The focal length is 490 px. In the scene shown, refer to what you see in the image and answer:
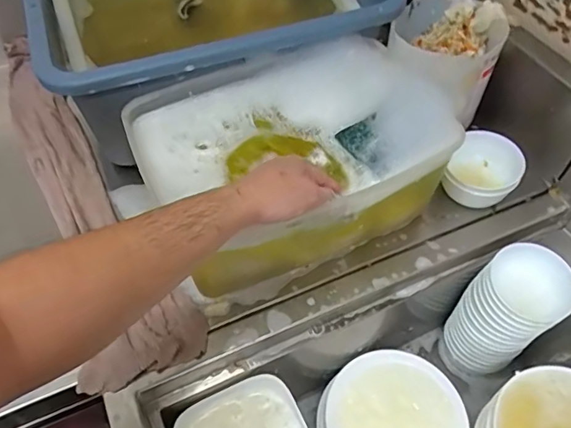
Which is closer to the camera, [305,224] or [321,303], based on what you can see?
[305,224]

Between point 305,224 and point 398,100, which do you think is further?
point 398,100

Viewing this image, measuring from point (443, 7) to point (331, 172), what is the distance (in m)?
0.346

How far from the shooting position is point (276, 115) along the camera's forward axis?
0.638 meters

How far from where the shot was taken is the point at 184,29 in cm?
84.8

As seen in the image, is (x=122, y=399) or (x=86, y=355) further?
(x=122, y=399)

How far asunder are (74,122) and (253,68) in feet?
1.181

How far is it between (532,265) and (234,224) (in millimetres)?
400

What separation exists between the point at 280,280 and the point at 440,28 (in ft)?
1.496

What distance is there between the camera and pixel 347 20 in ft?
2.128

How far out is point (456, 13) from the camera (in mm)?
724

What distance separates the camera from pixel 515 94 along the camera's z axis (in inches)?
28.98

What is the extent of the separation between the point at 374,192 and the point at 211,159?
0.654 feet

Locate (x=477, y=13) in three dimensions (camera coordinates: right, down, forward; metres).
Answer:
(0.278, -0.290, 0.702)

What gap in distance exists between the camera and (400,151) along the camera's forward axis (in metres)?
0.571

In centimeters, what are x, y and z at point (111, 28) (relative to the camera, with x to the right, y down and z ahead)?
(-28.9, -30.7, 80.6)

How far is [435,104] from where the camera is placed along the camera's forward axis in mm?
584

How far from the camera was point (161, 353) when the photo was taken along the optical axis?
56.4 cm

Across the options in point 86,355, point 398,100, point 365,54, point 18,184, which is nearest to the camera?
point 86,355

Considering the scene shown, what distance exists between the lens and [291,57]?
0.659 meters

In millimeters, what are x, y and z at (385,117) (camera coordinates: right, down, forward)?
(121, -117, 591)

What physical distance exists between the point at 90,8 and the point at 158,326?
1.784 ft

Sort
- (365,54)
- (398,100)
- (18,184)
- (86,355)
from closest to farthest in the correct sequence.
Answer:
(86,355) < (398,100) < (365,54) < (18,184)
